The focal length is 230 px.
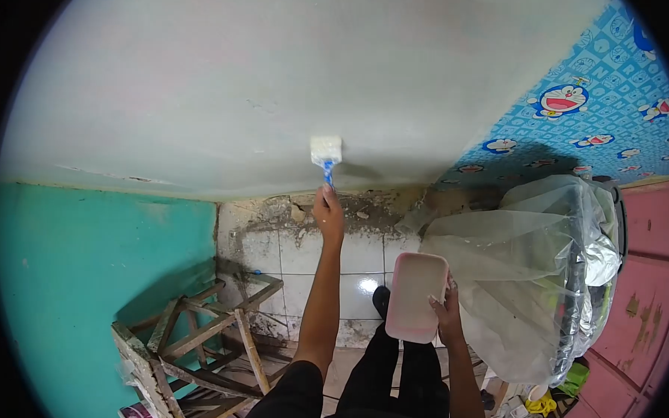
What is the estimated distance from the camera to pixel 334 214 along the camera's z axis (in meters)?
0.498

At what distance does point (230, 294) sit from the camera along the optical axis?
1.448 metres

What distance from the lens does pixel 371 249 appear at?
1222mm

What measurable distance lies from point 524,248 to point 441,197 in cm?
86.6

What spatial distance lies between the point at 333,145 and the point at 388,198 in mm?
814

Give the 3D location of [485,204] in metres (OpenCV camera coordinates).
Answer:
(0.776, -0.032, 1.001)

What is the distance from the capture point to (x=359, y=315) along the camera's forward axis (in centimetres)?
121.4

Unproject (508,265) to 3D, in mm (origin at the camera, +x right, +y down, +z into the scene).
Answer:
(342, 107, 346)

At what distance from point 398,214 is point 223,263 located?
3.964ft

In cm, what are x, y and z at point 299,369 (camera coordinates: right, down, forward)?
(-6.5, 27.5, 32.2)

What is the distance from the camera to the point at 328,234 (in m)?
0.497

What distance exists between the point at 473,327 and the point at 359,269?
0.719 m

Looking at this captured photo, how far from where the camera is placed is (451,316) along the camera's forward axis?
0.369 metres

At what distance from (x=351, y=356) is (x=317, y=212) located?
3.685 feet

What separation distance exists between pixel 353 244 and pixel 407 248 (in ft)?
0.974

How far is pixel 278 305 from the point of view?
4.338 ft

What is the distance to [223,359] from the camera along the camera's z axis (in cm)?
120.5

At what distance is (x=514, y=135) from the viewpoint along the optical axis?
349mm
